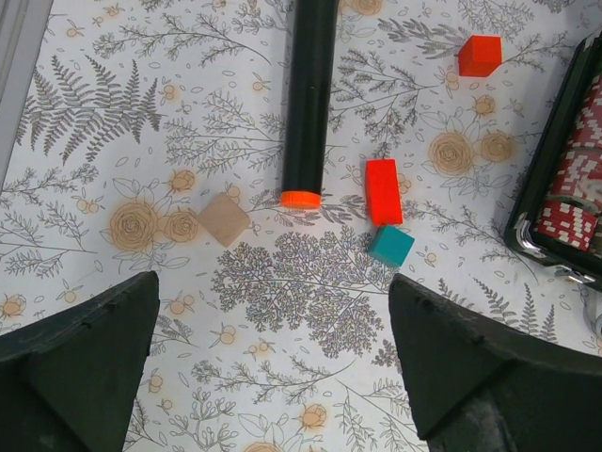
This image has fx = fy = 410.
<question>How much is the width of the tan block located at [223, 218]?</question>
<answer>Approximately 3.4cm</answer>
<question>Is the red block located at [384, 201]'s width bigger than 6.8cm? (yes/no)</question>
<answer>No</answer>
<question>the teal block located at [392, 244], width</question>
<answer>Approximately 2.8cm</answer>
<question>From the camera, how far is the tan block located at [223, 218]?</question>
<answer>Approximately 31.8cm</answer>
<question>wondering how long the red block located at [384, 201] is</question>
<answer>Approximately 5.3cm</answer>
<question>please estimate depth for the red block located at [384, 201]</question>
<answer>Approximately 32.8cm</answer>
